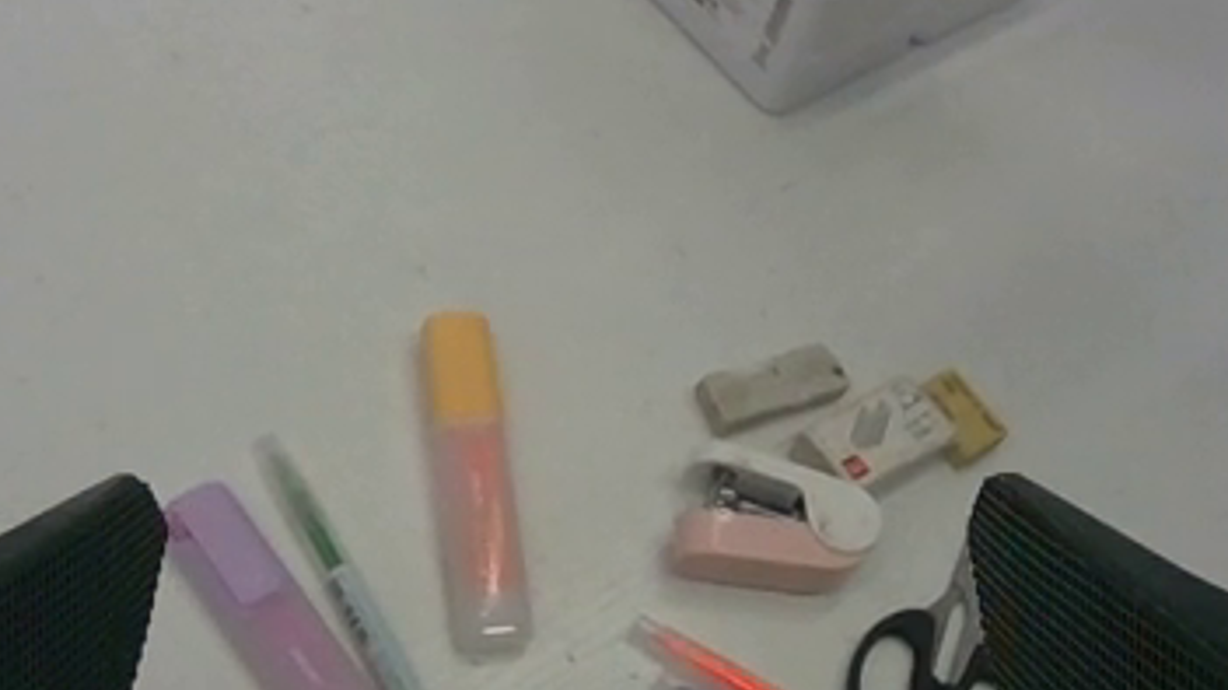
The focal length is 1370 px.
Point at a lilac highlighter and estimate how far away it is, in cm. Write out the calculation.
Location: (295, 653)
Endpoints: (257, 682), (331, 630)
Apparent size = √((331 - 257)² + (682 - 630)²) = 90 px
Physical size ≈ 2.5 cm
Depth = focal length · physical size / apparent size = 1370 · 2.5 / 90 = 38.1 cm
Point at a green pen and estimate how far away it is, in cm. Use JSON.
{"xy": [376, 646], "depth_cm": 40.8}
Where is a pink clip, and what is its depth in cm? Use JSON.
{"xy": [778, 523], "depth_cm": 44.3}
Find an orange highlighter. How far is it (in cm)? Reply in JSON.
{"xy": [470, 481], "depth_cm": 43.9}
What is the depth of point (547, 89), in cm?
56.3
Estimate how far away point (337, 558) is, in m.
0.42
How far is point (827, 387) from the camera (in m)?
0.50
